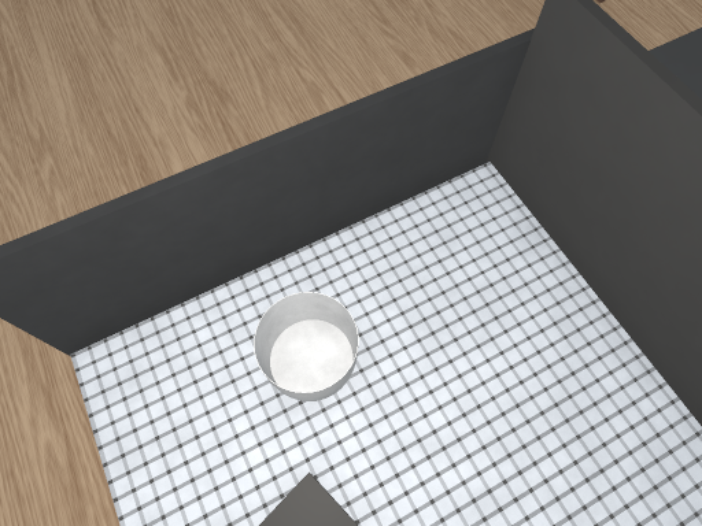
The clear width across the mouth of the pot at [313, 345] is 17 centimetres.
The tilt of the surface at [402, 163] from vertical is 0°.
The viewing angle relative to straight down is 26°.
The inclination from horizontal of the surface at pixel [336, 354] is 0°.
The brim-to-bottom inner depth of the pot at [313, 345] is 11 centimetres.
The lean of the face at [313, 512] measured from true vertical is 90°.
